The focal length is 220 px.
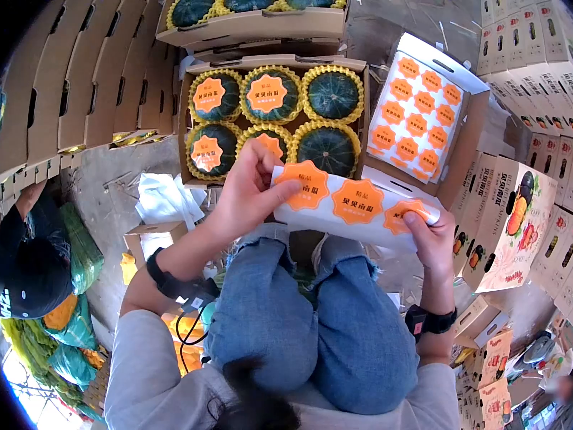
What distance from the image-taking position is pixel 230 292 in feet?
0.802

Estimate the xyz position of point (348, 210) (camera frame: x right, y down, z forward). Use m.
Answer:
(0.072, -0.005, 0.250)

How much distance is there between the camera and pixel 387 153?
18.37 inches

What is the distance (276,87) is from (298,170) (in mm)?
156

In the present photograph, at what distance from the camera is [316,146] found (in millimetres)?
321

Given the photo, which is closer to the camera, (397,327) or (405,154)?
(397,327)

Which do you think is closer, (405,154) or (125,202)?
(405,154)

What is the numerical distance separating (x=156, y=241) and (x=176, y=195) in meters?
0.177

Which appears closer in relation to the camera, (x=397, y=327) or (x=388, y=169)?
(x=397, y=327)

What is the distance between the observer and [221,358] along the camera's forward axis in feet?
0.568

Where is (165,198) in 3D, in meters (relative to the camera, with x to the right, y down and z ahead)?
(-0.382, -0.054, 0.617)

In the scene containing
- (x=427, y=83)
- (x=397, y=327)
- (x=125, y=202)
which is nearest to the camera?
(x=397, y=327)

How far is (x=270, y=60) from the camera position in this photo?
27.6 centimetres

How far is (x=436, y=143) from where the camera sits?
430 mm

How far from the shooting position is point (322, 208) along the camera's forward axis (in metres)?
0.256

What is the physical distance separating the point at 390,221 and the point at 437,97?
0.406 metres

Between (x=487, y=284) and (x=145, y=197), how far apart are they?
99.6 centimetres

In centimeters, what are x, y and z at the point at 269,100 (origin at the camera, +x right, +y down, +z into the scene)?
(-2.8, -17.3, 30.1)

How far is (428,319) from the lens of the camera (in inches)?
10.16

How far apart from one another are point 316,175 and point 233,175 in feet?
0.292

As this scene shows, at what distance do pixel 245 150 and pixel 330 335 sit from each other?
0.735 feet

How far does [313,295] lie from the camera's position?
37.9 centimetres

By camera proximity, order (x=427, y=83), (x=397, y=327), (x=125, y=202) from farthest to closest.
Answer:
1. (x=125, y=202)
2. (x=427, y=83)
3. (x=397, y=327)
